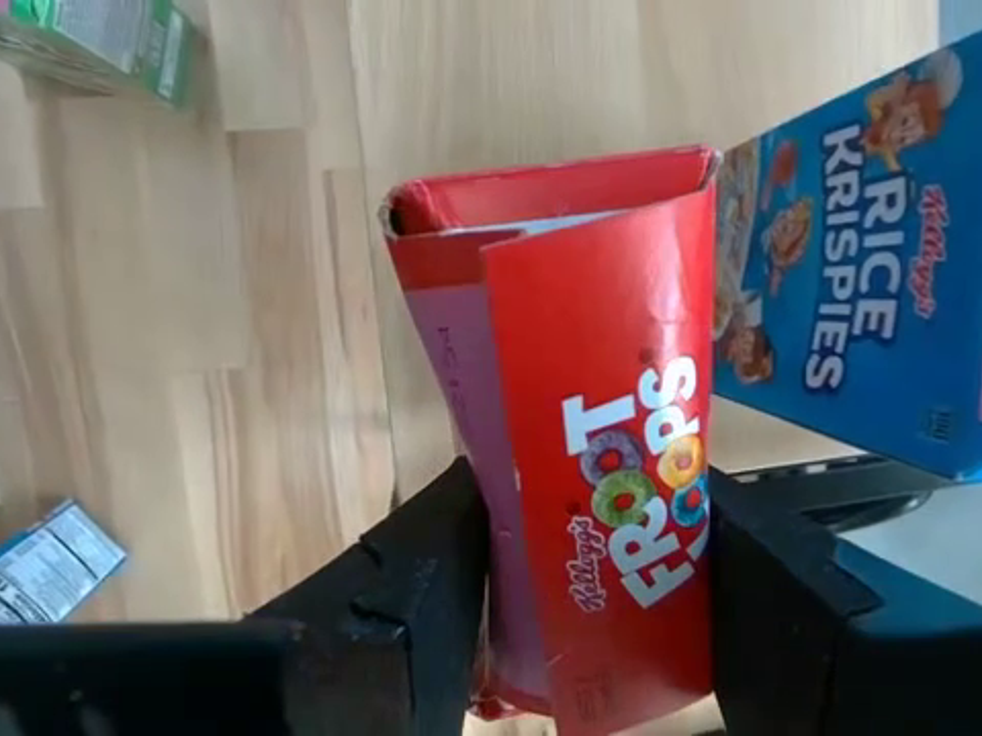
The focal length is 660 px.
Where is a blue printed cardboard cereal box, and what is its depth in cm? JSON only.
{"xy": [942, 217], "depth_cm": 11.0}
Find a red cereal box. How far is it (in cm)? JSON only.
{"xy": [555, 256], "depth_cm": 6.8}
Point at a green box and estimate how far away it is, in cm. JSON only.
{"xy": [105, 43], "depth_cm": 24.2}
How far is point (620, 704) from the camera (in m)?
0.09
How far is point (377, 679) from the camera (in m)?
0.05
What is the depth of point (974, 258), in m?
0.10
